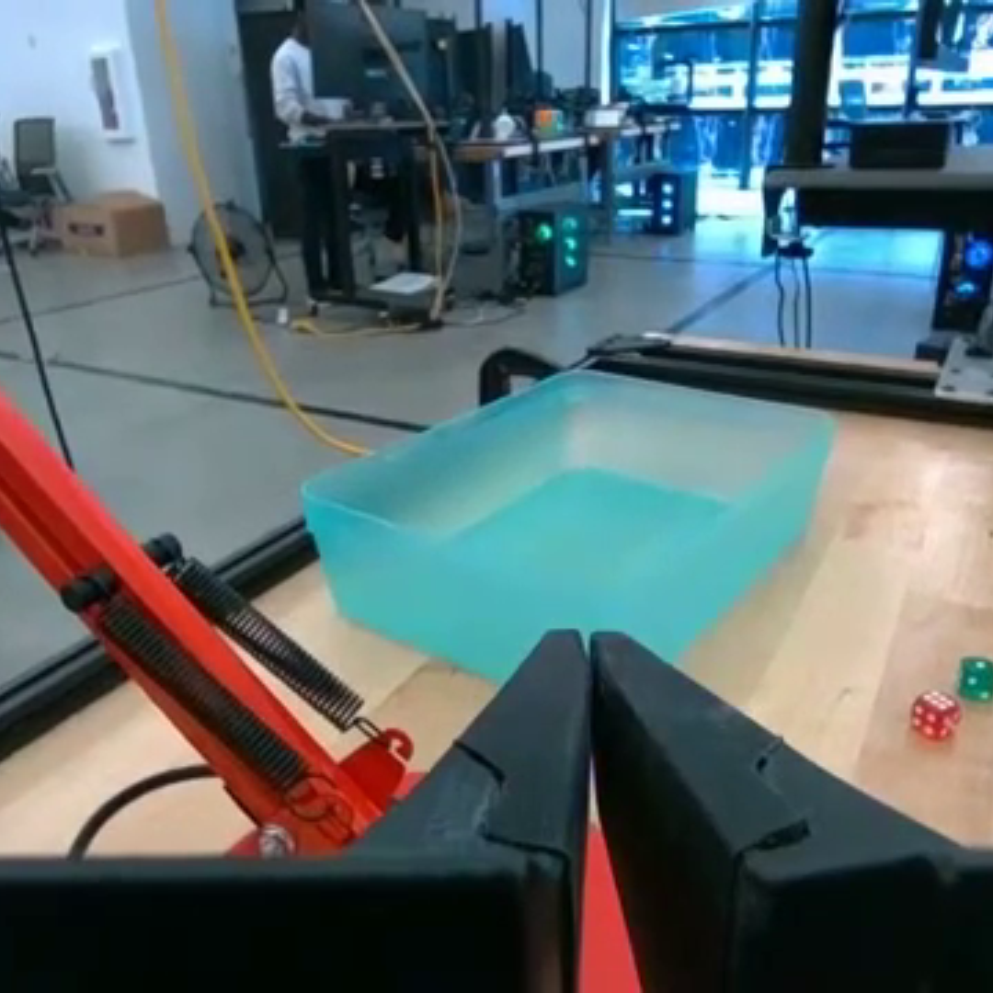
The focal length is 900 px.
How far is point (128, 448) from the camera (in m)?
2.99
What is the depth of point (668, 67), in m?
4.57
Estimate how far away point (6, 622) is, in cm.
204.7
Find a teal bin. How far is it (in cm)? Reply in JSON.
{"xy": [597, 506], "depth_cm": 55.9}
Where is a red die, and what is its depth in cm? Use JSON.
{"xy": [933, 707], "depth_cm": 35.4}
